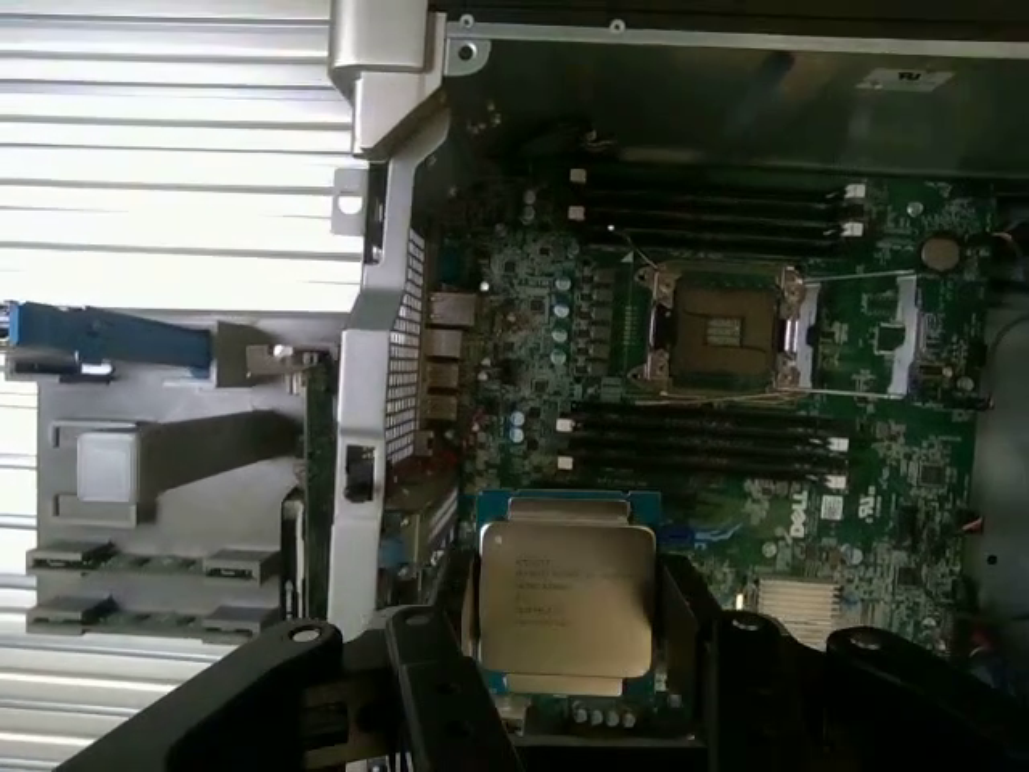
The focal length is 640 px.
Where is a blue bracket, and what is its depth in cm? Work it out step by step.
Location: (94, 336)
Endpoints: (107, 361), (112, 313)
Apparent size = sqrt((112 - 107)**2 + (361 - 313)**2) = 48 px
Physical size ~ 2.1 cm
Depth = focal length * physical size / apparent size = 640 * 2.1 / 48 = 28.0 cm
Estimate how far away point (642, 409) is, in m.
0.359
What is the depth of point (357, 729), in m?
0.097
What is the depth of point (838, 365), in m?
0.353
